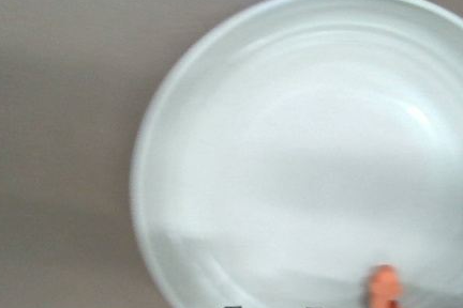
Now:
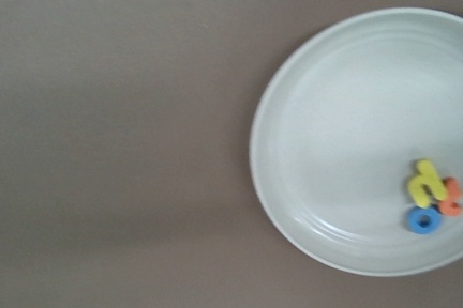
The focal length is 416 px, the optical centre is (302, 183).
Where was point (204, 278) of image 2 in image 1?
[9, 291]
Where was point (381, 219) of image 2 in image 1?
[293, 290]
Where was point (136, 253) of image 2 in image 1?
out of view
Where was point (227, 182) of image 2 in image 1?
[99, 161]
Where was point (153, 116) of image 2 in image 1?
[26, 22]
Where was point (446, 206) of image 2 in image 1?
[385, 301]
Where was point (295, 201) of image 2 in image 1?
[184, 222]
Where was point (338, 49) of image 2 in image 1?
[321, 31]
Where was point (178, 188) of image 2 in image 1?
[22, 143]
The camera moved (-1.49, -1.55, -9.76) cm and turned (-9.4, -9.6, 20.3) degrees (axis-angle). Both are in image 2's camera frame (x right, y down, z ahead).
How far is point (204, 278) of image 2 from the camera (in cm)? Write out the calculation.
Same point in image 1: (9, 291)
Lens distortion: small
With the camera's turn undone = (9, 291) rotated by (9.4, 9.6, -20.3) degrees = (147, 287)
Disparity in x = 147 - 204 = -57 px
Pixels from centre = 147 - 302 = -155 px
Depth = (focal length * move right - pixels from centre * move ahead) / disparity = (416 * (-1.49) - (-155) * (-9.76)) / (-57) = (-619.84 - 1512.8) / (-57) = -2132.64 / (-57) = 37.4 cm
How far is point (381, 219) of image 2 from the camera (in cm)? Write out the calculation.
Same point in image 1: (293, 290)
Lens distortion: small
With the camera's turn undone = (293, 290) rotated by (9.4, 9.6, -20.3) degrees = (387, 206)
Disparity in y = 206 - 219 = -13 px
Pixels from centre = 206 - 183 = 23 px
Depth = (focal length * move down - pixels from centre * move ahead) / disparity = (416 * (-1.55) - 23 * (-9.76)) / (-13) = (-644.8 - (-224.48)) / (-13) = -420.32 / (-13) = 32.3 cm
